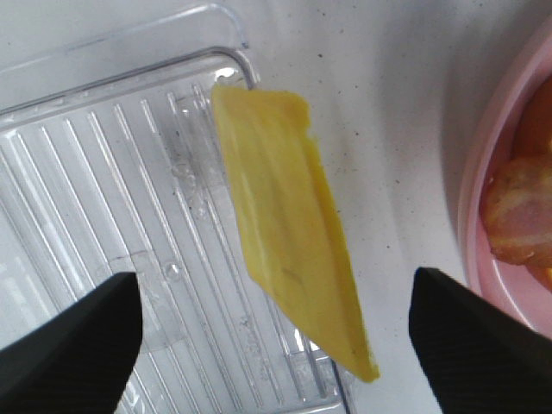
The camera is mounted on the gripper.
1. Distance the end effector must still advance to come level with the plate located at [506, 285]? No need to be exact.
4 cm
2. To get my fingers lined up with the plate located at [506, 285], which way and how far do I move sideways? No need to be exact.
Right by 9 cm
